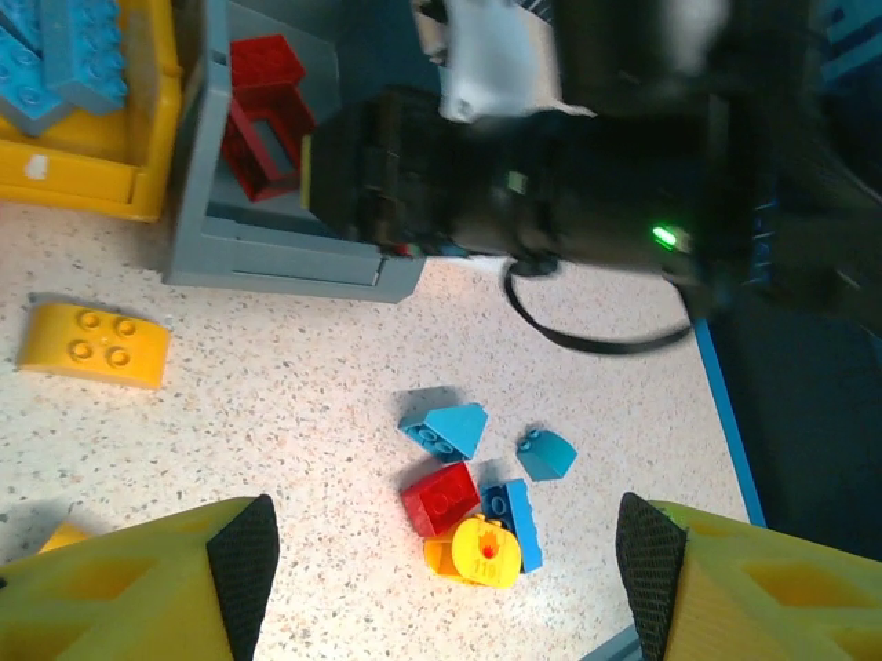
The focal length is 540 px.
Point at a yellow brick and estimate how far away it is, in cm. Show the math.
Location: (94, 344)
Endpoints: (89, 378), (100, 307)
Size in pixels = √((100 - 89)² + (378 - 307)²) = 72 px
Actual size ≈ 3.6 cm
Distance = focal length × actual size / size in pixels = 540 × 3.6 / 72 = 27.0 cm
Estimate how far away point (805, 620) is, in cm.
5.6
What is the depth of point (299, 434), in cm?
33.5
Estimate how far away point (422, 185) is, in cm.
21.4
